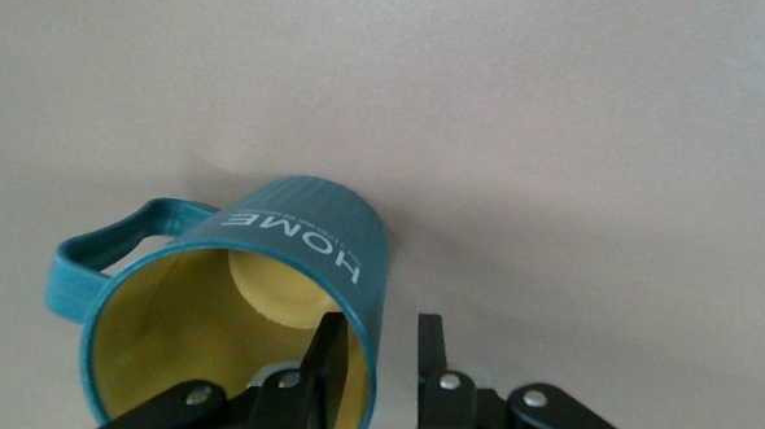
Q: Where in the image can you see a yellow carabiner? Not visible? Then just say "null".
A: null
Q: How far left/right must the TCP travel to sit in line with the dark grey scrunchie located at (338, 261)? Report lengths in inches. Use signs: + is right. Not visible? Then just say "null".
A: null
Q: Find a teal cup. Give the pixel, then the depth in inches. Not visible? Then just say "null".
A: (304, 223), 6.3 inches
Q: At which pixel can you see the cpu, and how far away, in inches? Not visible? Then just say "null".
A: null
